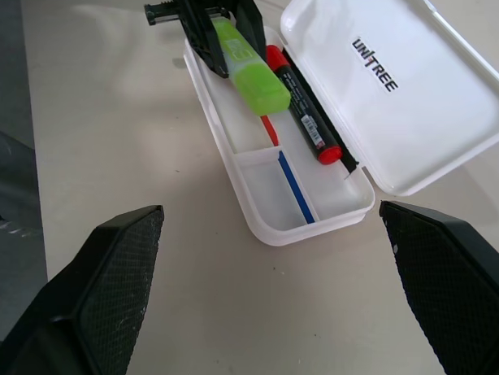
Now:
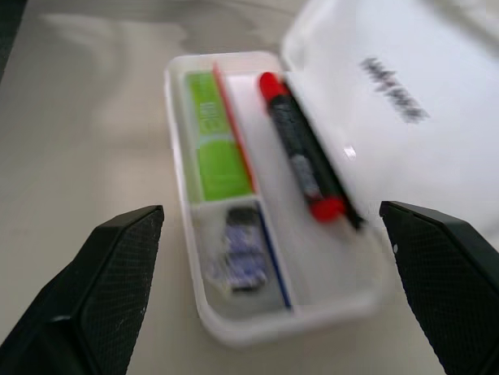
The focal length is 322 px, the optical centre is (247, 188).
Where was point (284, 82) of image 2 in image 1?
[285, 54]
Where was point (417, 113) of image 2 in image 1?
[390, 84]
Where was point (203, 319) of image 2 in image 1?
[255, 232]
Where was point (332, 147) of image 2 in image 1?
[329, 108]
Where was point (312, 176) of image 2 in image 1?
[316, 131]
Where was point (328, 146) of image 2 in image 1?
[326, 108]
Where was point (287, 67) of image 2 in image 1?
[286, 41]
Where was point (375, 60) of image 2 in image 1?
[358, 41]
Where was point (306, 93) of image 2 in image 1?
[304, 64]
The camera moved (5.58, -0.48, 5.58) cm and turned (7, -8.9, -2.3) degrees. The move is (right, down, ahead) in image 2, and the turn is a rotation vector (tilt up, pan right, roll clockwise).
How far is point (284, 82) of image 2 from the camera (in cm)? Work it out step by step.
In image 1: (285, 54)
Lens distortion: small
Without the rotation = (285, 54) rotated by (-7, 8.9, 2.3) degrees = (339, 97)
Disparity in x = 339 - 284 = 55 px
Pixels from centre = 339 - 247 = 92 px
Depth = (focal length * move right - pixels from centre * move ahead) / disparity = (322 * 5.58 - 92 * 5.58) / 55 = (1796.76 - 513.36) / 55 = 1283.4 / 55 = 23.3 cm
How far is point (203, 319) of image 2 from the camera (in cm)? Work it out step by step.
In image 1: (255, 232)
Lens distortion: small
Without the rotation = (255, 232) rotated by (-7, 8.9, 2.3) degrees = (304, 275)
Disparity in x = 304 - 203 = 101 px
Pixels from centre = 304 - 247 = 57 px
Depth = (focal length * move right - pixels from centre * move ahead) / disparity = (322 * 5.58 - 57 * 5.58) / 101 = (1796.76 - 318.06) / 101 = 1478.7 / 101 = 14.6 cm
